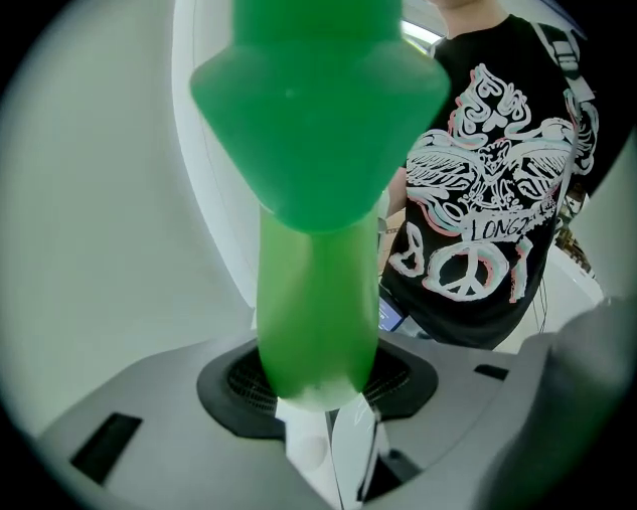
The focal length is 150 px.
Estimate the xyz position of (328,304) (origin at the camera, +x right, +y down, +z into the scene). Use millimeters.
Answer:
(5, 22, 66)

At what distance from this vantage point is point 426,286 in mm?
310

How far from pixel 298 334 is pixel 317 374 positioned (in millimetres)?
29

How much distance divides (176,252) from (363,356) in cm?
34.8

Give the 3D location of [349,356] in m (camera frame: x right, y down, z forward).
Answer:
(0.016, 0.053, 0.069)

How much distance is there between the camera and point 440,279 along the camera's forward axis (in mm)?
283

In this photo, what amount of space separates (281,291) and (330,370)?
0.169ft

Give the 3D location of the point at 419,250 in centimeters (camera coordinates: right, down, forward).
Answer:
(23.9, -1.0, 32.2)

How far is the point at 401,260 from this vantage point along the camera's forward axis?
0.362m

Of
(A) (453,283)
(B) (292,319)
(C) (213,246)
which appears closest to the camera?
(B) (292,319)

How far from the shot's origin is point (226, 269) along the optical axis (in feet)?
1.284

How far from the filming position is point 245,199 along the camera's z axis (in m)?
0.333

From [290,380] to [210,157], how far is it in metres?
0.414

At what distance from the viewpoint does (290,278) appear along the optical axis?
0.068m

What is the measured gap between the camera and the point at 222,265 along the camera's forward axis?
375 millimetres

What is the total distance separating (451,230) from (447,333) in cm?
23.2

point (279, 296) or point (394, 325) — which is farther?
point (394, 325)

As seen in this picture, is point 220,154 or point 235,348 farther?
point 220,154

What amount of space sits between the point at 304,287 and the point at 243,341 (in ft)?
0.172

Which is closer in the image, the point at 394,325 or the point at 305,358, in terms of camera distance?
the point at 305,358

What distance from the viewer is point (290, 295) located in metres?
0.068

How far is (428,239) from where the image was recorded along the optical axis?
30.1cm

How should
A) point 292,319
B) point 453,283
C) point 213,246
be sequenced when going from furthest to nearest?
point 213,246 → point 453,283 → point 292,319
